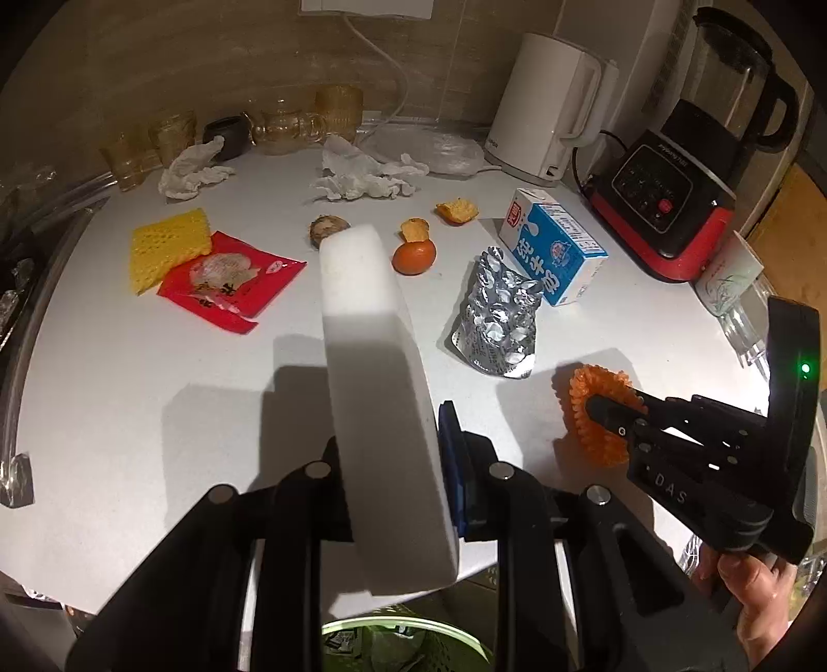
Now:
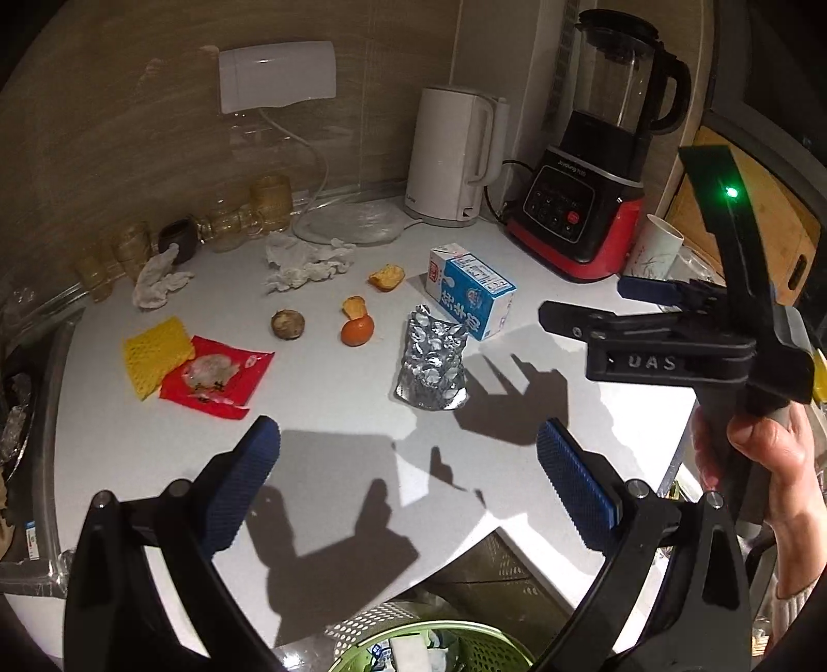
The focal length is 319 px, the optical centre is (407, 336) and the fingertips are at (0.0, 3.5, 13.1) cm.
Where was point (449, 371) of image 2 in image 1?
[516, 331]
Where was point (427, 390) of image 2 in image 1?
[486, 347]
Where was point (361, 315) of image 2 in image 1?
[422, 239]
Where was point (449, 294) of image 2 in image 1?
[528, 244]
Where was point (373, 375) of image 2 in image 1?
[423, 314]
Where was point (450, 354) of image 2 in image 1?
[520, 311]
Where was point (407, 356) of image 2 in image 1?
[469, 300]
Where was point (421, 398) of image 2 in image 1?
[477, 355]
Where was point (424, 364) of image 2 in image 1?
[487, 315]
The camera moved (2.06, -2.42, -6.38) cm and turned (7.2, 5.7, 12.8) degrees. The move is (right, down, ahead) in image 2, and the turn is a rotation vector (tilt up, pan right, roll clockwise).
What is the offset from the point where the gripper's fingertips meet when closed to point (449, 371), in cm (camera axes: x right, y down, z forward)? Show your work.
In image 1: (516, 331)
Lens distortion: too large to triangulate
Estimated depth: about 30.4 cm
Right of the camera = (x - centre x) * depth / focal length = (449 - 407) * 30.4 / 319 = 4.0 cm
Down from the camera = (y - centre y) * depth / focal length = (371 - 336) * 30.4 / 319 = 3.3 cm
Offset = (right, down, depth) - fingertips = (4.0, 3.3, 30.4) - (0.0, 3.5, 13.1) = (4.0, -0.2, 17.3) cm
Between the fingers? no
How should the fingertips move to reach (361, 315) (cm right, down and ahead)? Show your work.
In image 1: (422, 239)
Lens distortion: small
Corrected for the turn = (422, 239) rotated by (-7.2, -5.7, -12.8) degrees = (374, 283)
Disparity in y = 283 - 315 = -32 px
Pixels from centre = 283 - 336 = -53 px
Depth = (focal length * move down - pixels from centre * move ahead) / disparity = (319 * (-2.42) - (-53) * (-6.38)) / (-32) = (-771.98 - 338.14) / (-32) = -1110.12 / (-32) = 34.7 cm
Right of the camera: about -5.1 cm
Down from the camera: about -2.4 cm
Offset = (right, down, depth) - fingertips = (-5.1, -2.4, 34.7) - (0.0, 3.5, 13.1) = (-5.1, -5.9, 21.6) cm
Between the fingers? no
